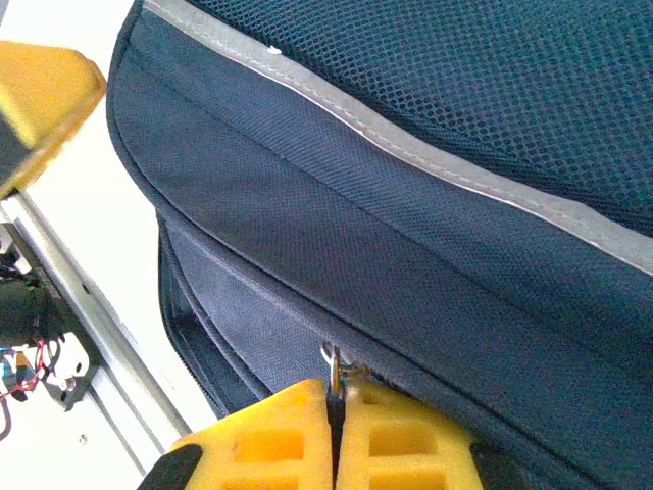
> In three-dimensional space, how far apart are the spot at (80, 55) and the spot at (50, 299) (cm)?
Approx. 29 cm
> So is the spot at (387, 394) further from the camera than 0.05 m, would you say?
Yes
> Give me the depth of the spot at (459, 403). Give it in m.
Approx. 0.07 m
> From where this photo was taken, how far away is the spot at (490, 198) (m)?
Approx. 0.09 m
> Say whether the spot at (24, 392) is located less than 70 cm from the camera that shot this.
Yes
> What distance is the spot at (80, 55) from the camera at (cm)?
Approx. 14 cm
